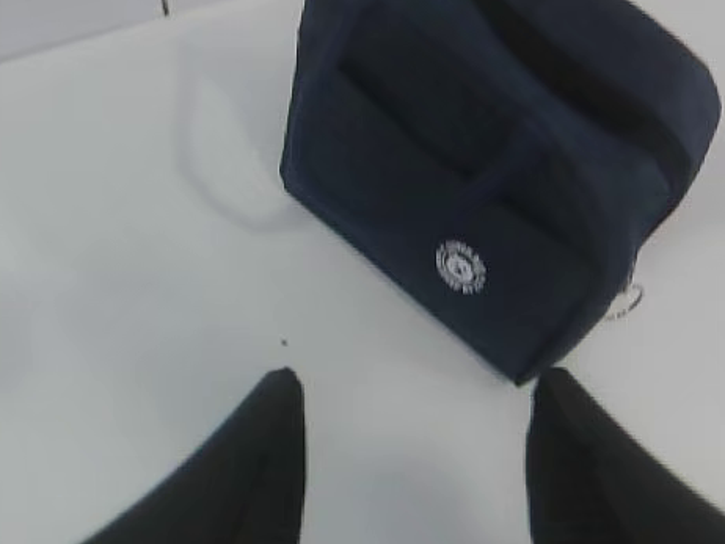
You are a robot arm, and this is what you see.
**Question:** Find the lunch bag. Give the pixel, then the depth in inches.
**Answer:** <498, 137>, 13.6in

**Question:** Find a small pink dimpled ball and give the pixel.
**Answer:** not visible

